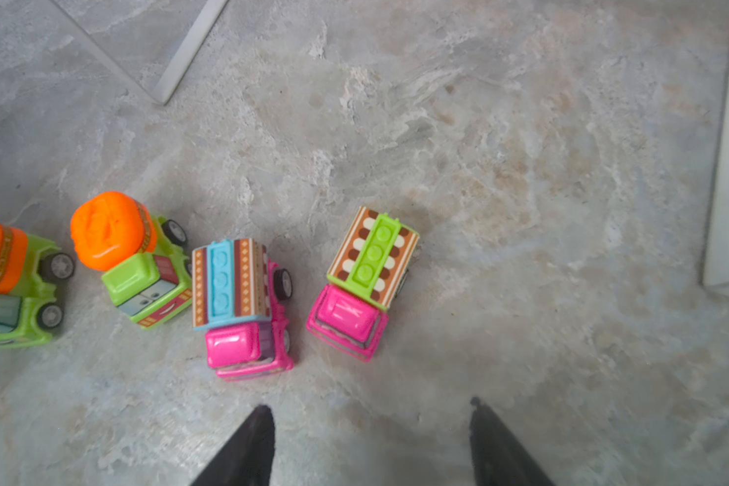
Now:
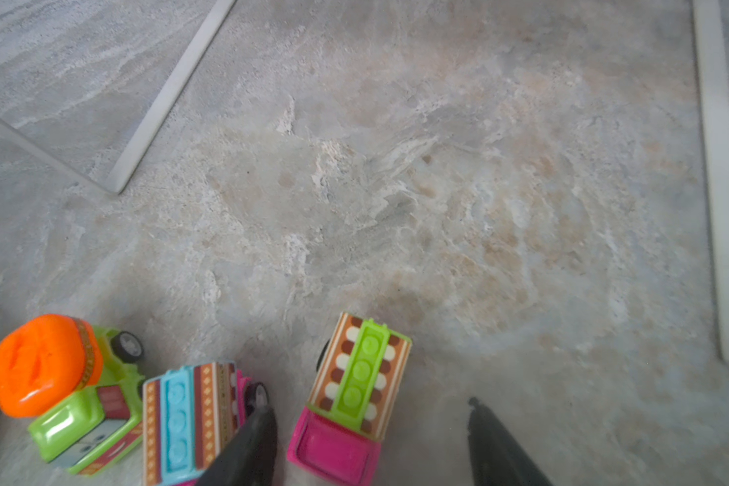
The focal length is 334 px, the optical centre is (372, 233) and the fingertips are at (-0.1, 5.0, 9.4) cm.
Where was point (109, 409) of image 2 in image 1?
[163, 272]
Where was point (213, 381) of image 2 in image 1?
[249, 252]
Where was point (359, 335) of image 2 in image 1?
[374, 225]
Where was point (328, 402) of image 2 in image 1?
[344, 274]
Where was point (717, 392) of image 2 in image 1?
[692, 311]
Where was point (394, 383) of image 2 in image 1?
[401, 265]
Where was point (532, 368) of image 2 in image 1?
[526, 279]
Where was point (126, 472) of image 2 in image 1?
[174, 331]
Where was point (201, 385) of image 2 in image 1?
[240, 254]
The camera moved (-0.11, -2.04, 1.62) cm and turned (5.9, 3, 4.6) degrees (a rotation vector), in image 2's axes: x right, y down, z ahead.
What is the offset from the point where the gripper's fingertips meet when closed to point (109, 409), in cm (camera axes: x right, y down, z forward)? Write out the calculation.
In image 1: (163, 272)
Lens distortion: small, but non-square pixels can throw off triangulation
Estimated depth ≈ 11.3 cm
Right of the camera ≈ -8.9 cm
Down from the camera ≈ 5.6 cm
Offset = (right, down, depth) - fingertips = (-8.9, 5.6, 11.3) - (-0.1, 5.0, 9.4) = (-8.8, 0.6, 1.9) cm
If I closed now, would that point be between the fingertips? no
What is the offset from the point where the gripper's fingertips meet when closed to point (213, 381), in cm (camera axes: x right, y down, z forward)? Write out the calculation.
In image 1: (249, 252)
Lens distortion: small, but non-square pixels can throw off triangulation
Estimated depth ≈ 10.4 cm
Right of the camera ≈ -4.9 cm
Down from the camera ≈ 4.3 cm
Offset = (right, down, depth) - fingertips = (-4.9, 4.3, 10.4) - (-0.1, 5.0, 9.4) = (-4.8, -0.7, 1.0) cm
If I closed now, would that point be between the fingertips? maybe
